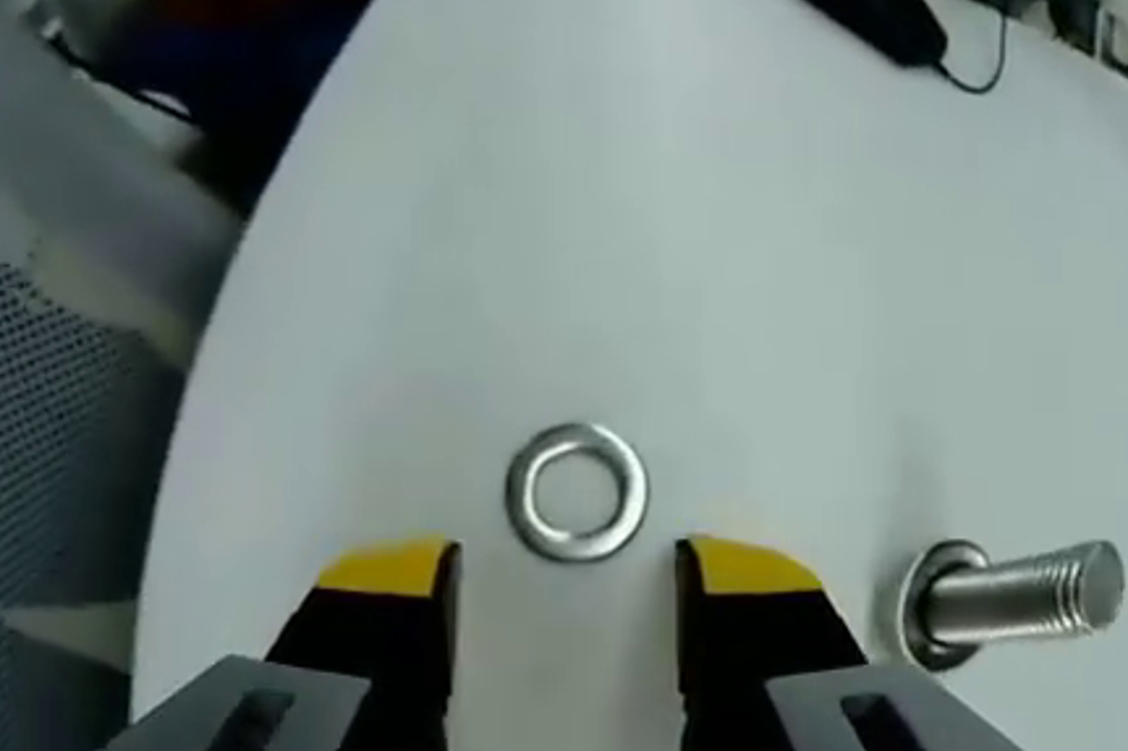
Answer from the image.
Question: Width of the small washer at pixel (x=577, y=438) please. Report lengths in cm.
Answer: 3.6

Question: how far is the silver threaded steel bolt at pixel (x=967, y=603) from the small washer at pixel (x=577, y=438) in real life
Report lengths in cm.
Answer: 11.0

